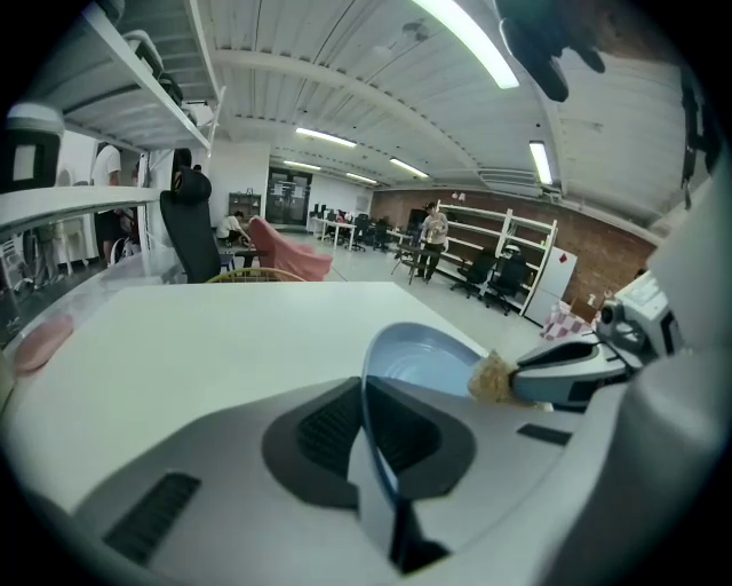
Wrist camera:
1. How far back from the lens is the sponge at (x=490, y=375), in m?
0.13
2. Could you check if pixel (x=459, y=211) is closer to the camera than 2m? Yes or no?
No
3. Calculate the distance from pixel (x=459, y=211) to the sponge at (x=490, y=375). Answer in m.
5.13
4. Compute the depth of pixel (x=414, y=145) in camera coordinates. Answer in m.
3.04
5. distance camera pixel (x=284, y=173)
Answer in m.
4.76
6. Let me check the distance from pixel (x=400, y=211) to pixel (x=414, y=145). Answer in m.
2.48
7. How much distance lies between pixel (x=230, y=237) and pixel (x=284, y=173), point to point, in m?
3.03
